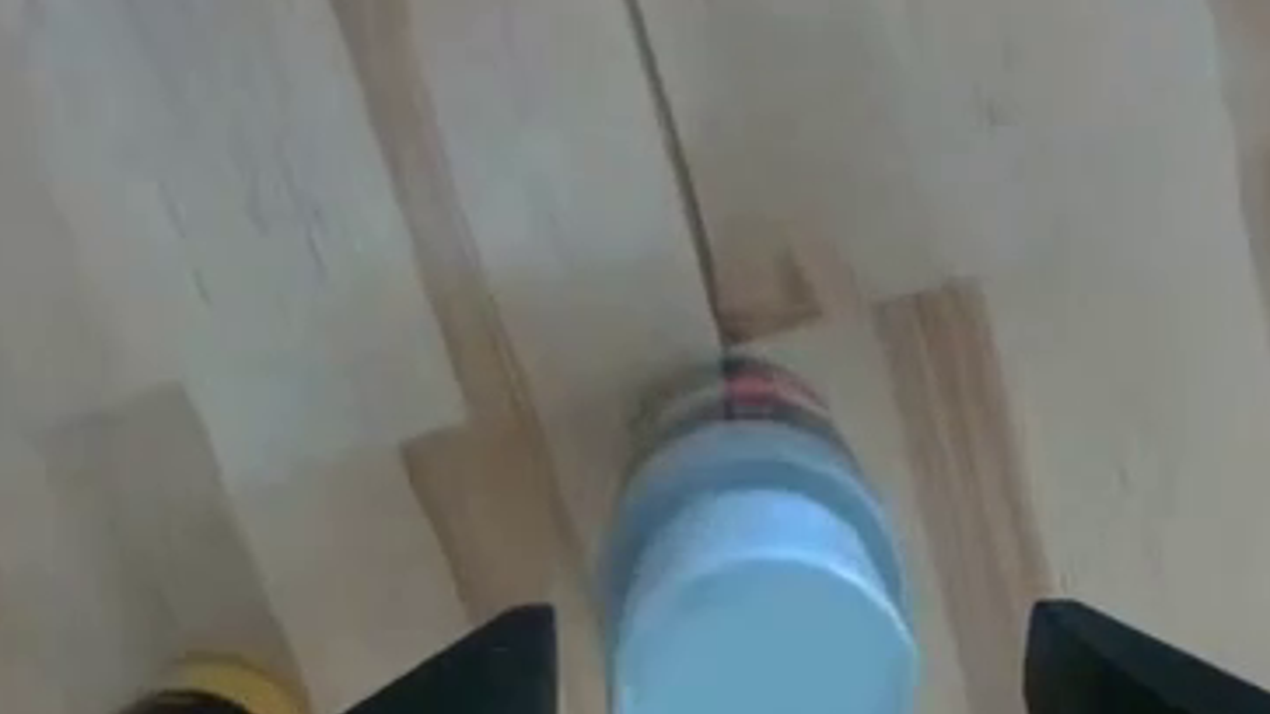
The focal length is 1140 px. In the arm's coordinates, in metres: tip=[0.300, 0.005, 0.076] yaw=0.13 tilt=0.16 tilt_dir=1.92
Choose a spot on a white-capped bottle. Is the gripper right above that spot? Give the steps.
White-capped bottle: pixel (760, 649)
Where the gripper would land: (821, 661)
Gap right in the image: about -0.006 m
Gap up in the image: about 0.007 m
Image right, in the arm's axes = (cos(yaw), sin(yaw)) = (cos(0.13), sin(0.13)) = (0.992, 0.130)
Image up, in the arm's axes = (-sin(yaw), cos(yaw)) = (-0.130, 0.992)
Move = gap right * image right + gap up * image up = -0.006 * (0.992, 0.130) + 0.007 * (-0.130, 0.992) = (-0.007, 0.006) m
Goal = tip + move = (0.300, 0.005) + (-0.007, 0.006) = (0.293, 0.011) m
Distance to move = sqrt((-0.007)^2 + 0.006^2) = 0.009 m
Lined up (within 0.02 m)? 0.009 < 0.02, so yes
